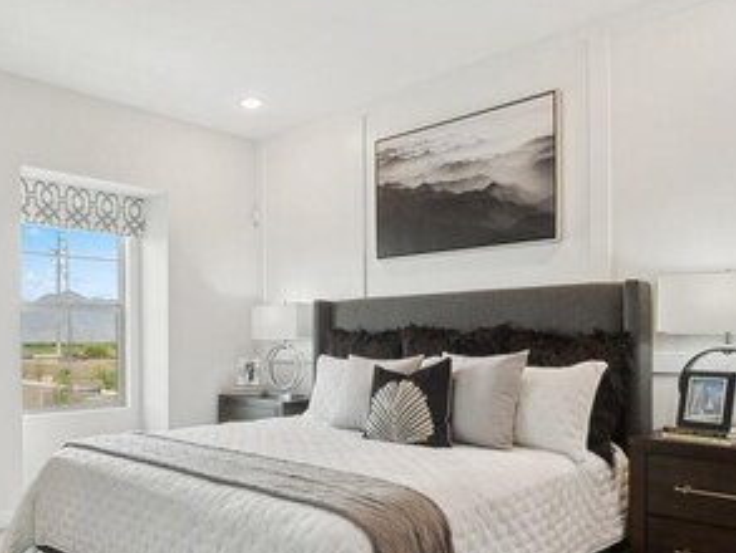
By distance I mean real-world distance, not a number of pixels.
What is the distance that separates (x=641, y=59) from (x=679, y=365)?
4.83ft

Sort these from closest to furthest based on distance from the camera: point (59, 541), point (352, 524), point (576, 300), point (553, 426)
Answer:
point (352, 524)
point (59, 541)
point (553, 426)
point (576, 300)

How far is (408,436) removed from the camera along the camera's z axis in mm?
3037

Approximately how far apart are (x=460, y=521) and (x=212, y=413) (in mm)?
3160

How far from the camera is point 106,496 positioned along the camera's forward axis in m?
2.44

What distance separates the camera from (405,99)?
4530 mm

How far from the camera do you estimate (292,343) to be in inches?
199

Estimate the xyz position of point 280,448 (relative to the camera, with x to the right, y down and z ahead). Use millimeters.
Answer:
(-388, 738, 2852)

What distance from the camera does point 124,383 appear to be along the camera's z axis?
15.7ft

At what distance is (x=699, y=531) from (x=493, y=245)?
177 centimetres

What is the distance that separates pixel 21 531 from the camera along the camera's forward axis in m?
2.69

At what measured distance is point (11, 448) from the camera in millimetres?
3707

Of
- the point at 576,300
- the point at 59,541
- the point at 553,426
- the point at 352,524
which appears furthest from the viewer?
the point at 576,300

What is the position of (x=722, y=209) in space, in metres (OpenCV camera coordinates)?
(1.53, -0.27, 3.42)

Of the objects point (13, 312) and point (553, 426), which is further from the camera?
point (13, 312)

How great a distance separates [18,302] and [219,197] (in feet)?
5.83

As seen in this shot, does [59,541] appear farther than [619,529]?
No

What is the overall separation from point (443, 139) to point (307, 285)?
140 cm

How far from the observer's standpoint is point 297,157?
5.13 metres

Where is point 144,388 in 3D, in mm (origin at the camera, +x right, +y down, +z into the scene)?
(-1668, 829, 4823)

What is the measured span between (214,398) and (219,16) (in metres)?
2.71

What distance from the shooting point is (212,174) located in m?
5.09
